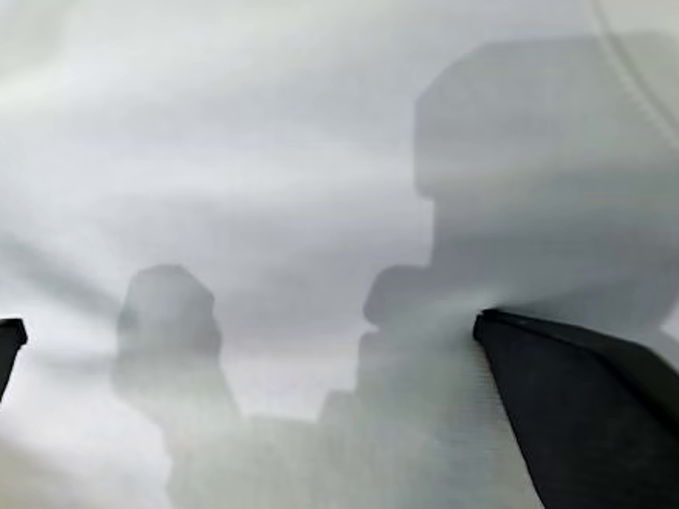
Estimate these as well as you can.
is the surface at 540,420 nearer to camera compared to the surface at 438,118 yes
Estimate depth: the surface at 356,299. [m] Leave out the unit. 0.103
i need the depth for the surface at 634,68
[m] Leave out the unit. 0.091
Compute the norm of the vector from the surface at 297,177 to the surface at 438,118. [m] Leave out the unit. 0.030
